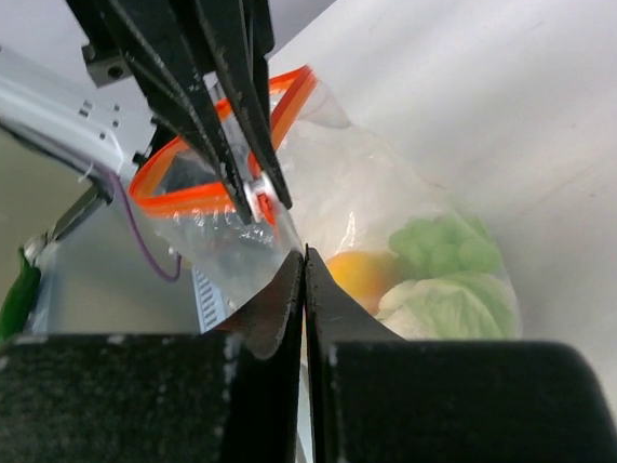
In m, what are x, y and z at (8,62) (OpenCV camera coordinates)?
(-0.289, -0.163, 0.398)

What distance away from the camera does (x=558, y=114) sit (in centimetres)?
36.1

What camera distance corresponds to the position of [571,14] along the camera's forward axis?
396mm

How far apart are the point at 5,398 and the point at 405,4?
617mm

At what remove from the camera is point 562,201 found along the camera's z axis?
1.077 ft

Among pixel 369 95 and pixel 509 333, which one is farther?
pixel 369 95

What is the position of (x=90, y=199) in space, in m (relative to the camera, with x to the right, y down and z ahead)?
(-0.385, -0.056, 0.737)

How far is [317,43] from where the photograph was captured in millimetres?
631

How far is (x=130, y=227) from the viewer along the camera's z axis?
71.5cm

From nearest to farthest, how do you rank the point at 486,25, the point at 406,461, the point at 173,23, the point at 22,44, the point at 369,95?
the point at 406,461 < the point at 173,23 < the point at 486,25 < the point at 369,95 < the point at 22,44

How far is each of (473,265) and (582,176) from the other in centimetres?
12.4

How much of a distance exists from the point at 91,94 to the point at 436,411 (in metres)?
0.49

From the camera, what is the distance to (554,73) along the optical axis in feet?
1.24

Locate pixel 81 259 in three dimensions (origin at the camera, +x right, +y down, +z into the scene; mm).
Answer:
(-419, 51, 772)

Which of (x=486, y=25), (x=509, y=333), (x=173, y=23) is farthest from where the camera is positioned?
(x=486, y=25)

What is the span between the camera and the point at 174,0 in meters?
0.15

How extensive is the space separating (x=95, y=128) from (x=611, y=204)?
46.4cm

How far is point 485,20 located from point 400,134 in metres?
0.16

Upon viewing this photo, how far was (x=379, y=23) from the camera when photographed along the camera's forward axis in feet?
1.84

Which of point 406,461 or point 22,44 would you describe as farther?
point 22,44

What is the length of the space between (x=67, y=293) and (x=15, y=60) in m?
0.45

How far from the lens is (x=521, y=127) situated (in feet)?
1.23

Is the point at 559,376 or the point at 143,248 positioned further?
the point at 143,248
